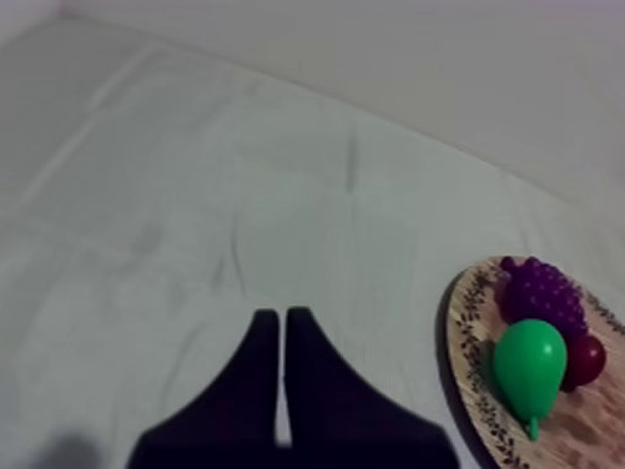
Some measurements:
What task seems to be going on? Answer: Possibly picking up or placing toy food
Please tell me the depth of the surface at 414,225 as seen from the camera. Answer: The depth is 49.9 centimeters.
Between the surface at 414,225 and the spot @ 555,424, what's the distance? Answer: It's about 24.9 centimeters.
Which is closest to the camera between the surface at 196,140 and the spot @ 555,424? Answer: Should be the spot @ 555,424.
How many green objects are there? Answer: There is one green object.
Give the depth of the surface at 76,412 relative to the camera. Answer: Somewhere near 25.4 centimeters.
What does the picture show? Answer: A dark gripper is over a pale, creased surface, with a patterned round plate at the right holding a green pear-shaped item, a purple grape-like bunch and a dark red round item.
